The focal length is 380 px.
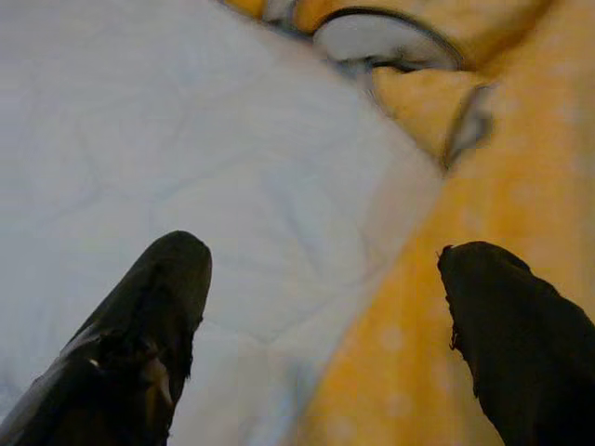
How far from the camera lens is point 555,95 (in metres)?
0.180

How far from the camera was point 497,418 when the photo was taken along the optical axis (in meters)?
0.074

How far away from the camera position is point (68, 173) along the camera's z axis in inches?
10.60

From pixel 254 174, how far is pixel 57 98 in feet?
0.678

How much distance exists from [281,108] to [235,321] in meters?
0.176

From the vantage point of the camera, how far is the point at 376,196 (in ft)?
0.777

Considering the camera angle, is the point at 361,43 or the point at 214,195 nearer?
the point at 214,195

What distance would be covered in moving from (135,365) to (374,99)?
268 millimetres

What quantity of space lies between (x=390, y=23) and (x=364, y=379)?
240mm

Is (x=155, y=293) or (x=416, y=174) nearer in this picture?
(x=155, y=293)

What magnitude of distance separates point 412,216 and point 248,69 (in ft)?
0.683

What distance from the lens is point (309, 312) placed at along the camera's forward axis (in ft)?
0.641

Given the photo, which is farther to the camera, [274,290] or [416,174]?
[416,174]

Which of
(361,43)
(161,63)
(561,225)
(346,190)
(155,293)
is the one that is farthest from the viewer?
(161,63)

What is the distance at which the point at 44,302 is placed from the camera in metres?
0.210

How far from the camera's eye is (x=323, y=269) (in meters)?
0.209

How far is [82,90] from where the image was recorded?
33.3 cm

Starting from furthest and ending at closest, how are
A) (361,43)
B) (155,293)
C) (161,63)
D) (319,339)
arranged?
(161,63), (361,43), (319,339), (155,293)

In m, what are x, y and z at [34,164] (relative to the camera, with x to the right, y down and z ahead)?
(-0.193, -0.041, 0.276)

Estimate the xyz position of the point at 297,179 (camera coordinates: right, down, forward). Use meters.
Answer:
(-0.001, -0.027, 0.250)

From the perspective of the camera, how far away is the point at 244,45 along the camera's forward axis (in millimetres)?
364

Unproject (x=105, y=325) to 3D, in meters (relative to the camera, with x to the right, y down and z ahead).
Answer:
(-0.032, 0.018, 0.063)

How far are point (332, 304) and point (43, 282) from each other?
0.544ft
